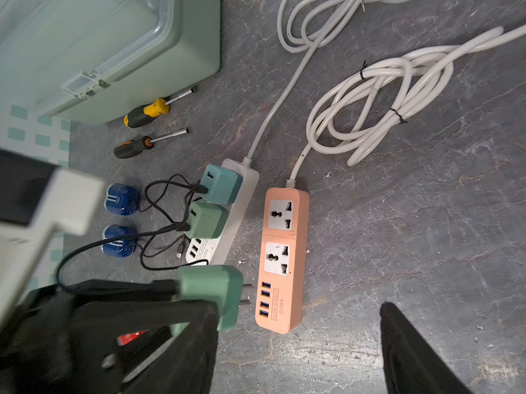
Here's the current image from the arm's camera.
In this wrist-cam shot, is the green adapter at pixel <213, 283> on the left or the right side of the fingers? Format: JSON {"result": "left"}
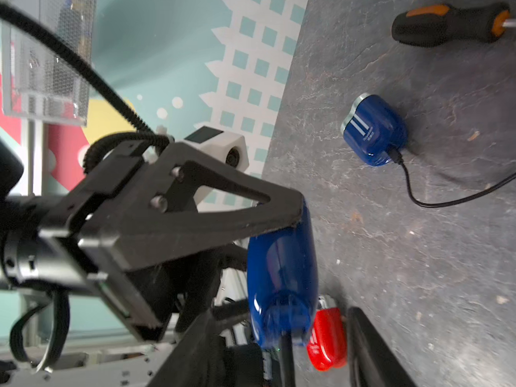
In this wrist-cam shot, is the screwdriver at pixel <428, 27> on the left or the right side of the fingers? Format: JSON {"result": "right"}
